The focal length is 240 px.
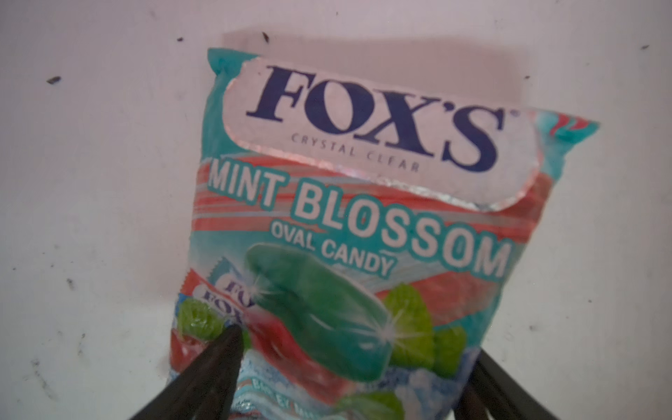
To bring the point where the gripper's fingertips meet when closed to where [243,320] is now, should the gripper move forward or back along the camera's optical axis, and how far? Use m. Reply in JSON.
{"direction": "back", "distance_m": 0.020}

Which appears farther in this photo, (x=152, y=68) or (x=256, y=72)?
(x=152, y=68)

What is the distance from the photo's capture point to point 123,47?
0.327 feet

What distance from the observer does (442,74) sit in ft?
0.323

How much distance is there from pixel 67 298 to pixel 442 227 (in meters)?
0.169

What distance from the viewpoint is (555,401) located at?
114 millimetres

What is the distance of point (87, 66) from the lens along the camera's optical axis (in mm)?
101

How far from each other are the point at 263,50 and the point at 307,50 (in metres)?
0.019

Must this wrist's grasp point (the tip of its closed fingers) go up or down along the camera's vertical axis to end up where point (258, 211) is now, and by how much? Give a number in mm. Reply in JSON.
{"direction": "up", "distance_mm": 49}

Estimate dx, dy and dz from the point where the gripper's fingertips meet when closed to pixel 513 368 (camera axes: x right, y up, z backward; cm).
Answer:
(8.5, -2.2, -1.9)

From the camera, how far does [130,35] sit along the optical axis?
0.099 meters

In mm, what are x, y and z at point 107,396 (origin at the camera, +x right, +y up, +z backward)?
(-116, -89, -117)

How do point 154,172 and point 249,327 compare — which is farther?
point 154,172

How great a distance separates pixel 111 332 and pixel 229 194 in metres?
0.105

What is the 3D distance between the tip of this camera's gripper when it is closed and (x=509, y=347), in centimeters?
8.5

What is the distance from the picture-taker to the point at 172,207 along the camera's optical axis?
0.107 metres

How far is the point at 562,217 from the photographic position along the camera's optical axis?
0.105 metres

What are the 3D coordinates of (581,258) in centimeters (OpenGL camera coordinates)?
(11.1, -2.2, -10.7)

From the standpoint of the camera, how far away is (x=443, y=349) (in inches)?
2.54

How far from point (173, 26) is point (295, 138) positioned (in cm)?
8.0

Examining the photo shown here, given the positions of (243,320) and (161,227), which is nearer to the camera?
(243,320)

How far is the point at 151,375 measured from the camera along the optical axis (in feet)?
0.381

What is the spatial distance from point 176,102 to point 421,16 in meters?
0.109

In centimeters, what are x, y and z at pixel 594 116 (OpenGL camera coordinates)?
(11.0, 3.6, -10.0)

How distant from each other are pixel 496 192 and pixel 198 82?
4.71 inches
